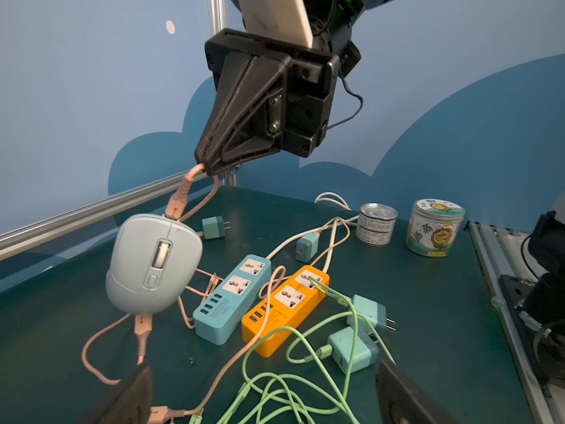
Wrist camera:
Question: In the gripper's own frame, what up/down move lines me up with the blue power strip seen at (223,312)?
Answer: 13.9 cm down

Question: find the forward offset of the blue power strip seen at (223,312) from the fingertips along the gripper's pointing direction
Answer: 16.5 cm

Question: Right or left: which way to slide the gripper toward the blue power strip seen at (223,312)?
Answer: left

